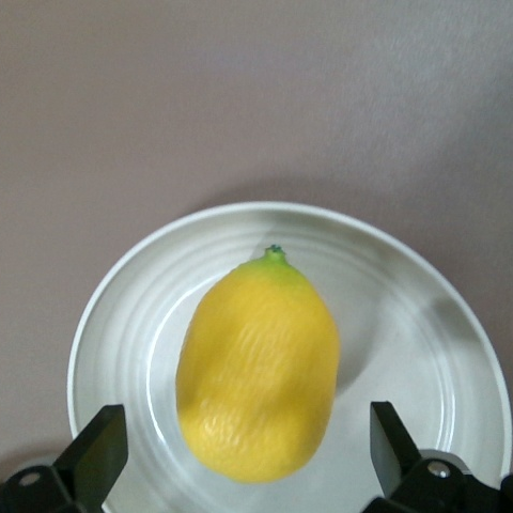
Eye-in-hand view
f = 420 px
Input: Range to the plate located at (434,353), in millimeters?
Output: Roughly 175 mm.
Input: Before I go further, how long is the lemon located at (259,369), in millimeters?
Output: Roughly 82 mm.
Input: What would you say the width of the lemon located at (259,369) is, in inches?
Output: Roughly 2.3 in.
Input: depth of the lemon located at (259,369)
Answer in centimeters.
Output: Roughly 13.7 cm.
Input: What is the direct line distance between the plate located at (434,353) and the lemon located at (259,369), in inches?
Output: Roughly 3.2 in.
